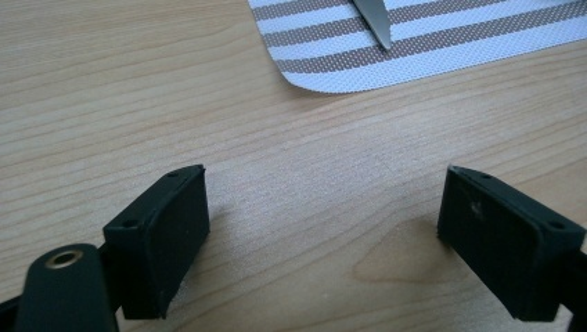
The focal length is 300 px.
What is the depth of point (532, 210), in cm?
6.5
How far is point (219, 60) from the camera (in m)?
0.141
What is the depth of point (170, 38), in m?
0.148
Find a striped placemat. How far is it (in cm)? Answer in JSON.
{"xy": [453, 35], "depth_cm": 14.9}
